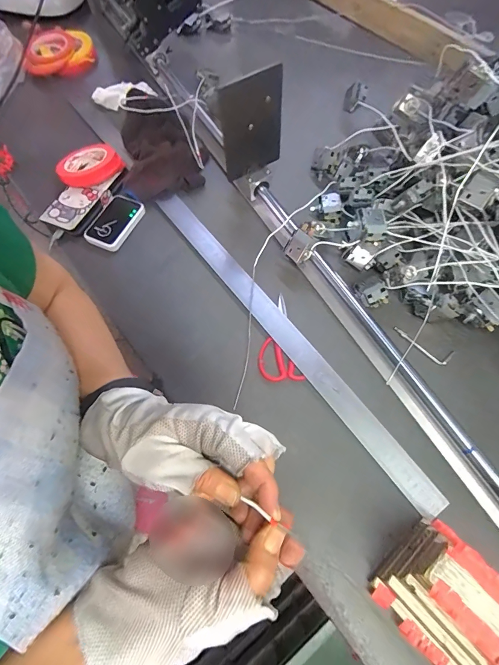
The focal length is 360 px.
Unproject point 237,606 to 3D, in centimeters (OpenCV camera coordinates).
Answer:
(-0.6, 14.9, 19.2)

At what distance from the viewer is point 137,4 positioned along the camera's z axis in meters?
0.739

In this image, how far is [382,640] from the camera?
37.6 cm

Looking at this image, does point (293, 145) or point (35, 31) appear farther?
point (35, 31)

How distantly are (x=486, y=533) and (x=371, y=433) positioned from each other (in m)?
0.166

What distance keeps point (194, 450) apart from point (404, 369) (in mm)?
345

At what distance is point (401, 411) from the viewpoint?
484 mm

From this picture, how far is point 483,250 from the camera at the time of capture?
1.526 ft

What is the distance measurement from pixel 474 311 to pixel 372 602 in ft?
1.247

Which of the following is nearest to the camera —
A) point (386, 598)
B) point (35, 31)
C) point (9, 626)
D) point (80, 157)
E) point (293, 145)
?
point (9, 626)

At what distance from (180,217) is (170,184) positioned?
2.89 inches

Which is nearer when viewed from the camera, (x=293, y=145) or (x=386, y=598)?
(x=386, y=598)

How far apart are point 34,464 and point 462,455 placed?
45.3 centimetres

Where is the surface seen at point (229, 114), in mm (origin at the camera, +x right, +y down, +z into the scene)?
(-29, -314, 528)

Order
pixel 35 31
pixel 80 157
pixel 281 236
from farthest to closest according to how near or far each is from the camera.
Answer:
pixel 35 31
pixel 80 157
pixel 281 236

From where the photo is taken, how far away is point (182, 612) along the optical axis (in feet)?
0.633

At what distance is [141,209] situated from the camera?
63.7 centimetres

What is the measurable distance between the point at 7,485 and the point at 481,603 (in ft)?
1.211

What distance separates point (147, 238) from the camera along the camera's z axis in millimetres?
628

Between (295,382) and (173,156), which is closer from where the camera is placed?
(295,382)

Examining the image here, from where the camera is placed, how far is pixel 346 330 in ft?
1.759

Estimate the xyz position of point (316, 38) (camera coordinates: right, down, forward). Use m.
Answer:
(0.150, -0.664, 0.837)

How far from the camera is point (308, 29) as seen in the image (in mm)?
855
